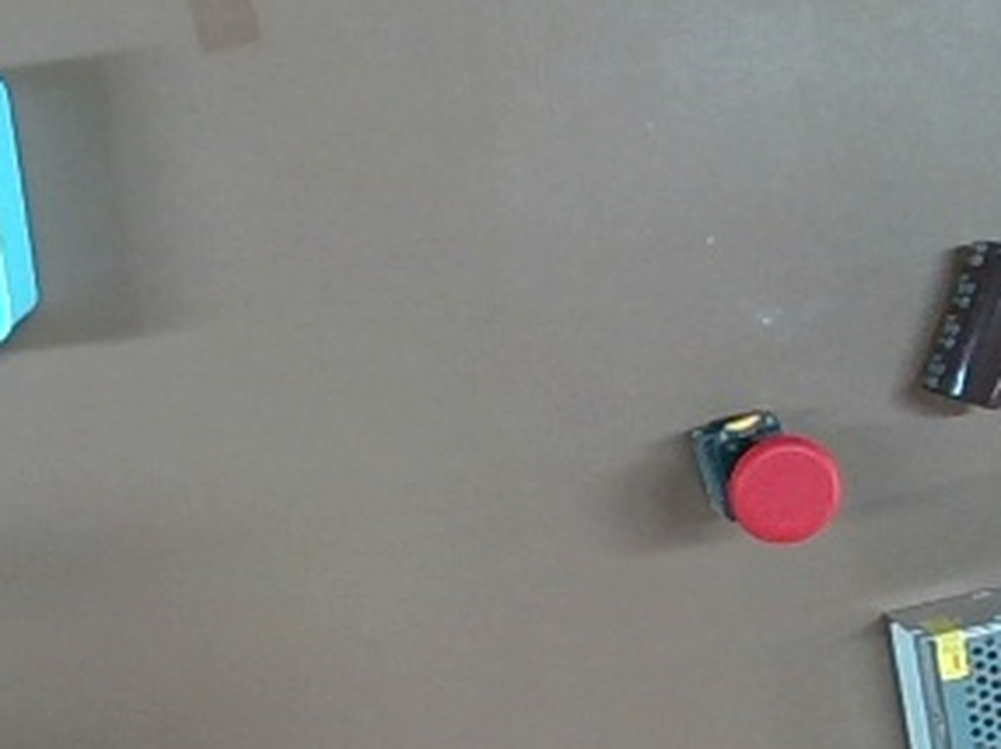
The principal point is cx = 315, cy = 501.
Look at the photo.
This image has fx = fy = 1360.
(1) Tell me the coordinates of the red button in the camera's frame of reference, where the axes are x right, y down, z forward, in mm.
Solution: (164, -5, 476)
